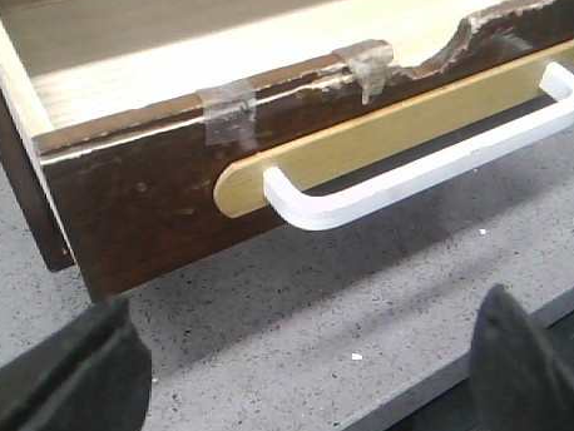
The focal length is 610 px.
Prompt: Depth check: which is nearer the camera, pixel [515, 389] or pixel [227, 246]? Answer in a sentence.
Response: In the depth comparison of pixel [515, 389] and pixel [227, 246], the closer one is pixel [515, 389].

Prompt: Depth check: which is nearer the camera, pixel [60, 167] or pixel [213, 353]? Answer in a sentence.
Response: In the depth comparison of pixel [60, 167] and pixel [213, 353], the closer one is pixel [60, 167].

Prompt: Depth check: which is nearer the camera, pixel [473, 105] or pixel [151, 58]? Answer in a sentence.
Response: In the depth comparison of pixel [473, 105] and pixel [151, 58], the closer one is pixel [473, 105].

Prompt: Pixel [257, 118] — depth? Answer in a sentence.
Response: From the lens, pixel [257, 118] is about 22.5 cm away.

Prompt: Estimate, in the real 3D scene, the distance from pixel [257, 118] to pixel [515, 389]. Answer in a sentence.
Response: The actual distance between pixel [257, 118] and pixel [515, 389] is close to 15.1 cm.

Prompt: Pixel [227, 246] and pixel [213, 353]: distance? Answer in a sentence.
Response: From pixel [227, 246] to pixel [213, 353] it is 11.8 cm.

